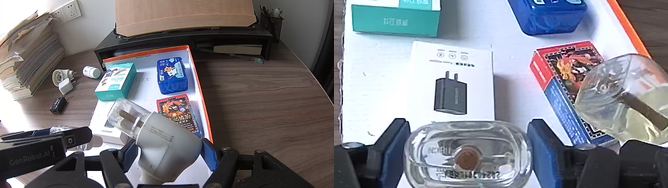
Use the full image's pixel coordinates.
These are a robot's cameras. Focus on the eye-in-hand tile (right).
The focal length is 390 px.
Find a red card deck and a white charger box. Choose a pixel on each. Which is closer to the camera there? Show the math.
Red card deck: pixel (562, 79), depth ≈ 28.7 cm
White charger box: pixel (452, 85), depth ≈ 25.6 cm
Depths: 25.6 < 28.7
Closer to the camera: white charger box
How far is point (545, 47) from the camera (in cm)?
33.7
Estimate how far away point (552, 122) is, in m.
0.281
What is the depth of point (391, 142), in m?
0.120
